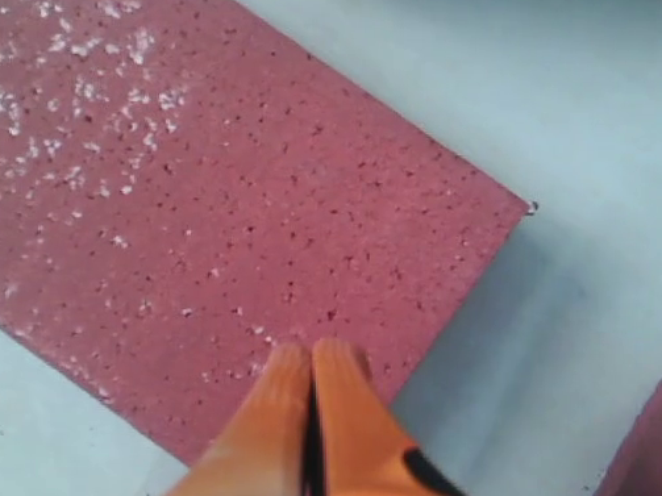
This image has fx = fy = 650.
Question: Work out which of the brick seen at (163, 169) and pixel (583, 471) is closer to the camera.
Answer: brick seen at (163, 169)

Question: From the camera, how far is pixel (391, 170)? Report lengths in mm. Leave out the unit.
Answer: 183

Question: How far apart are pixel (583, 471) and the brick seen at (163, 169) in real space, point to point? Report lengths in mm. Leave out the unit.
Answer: 172

